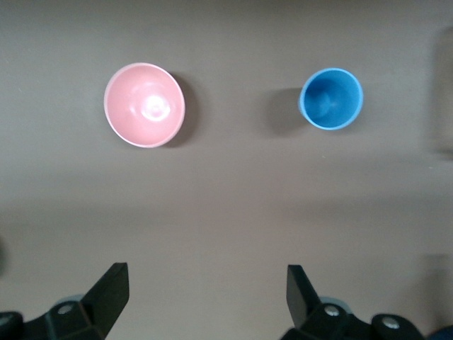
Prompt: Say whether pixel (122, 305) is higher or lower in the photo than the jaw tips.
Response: Lower.

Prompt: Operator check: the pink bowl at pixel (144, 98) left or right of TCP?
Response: Left.

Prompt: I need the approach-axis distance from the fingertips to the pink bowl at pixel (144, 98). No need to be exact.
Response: 0.35 metres.

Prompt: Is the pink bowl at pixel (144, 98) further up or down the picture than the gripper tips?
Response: Up.

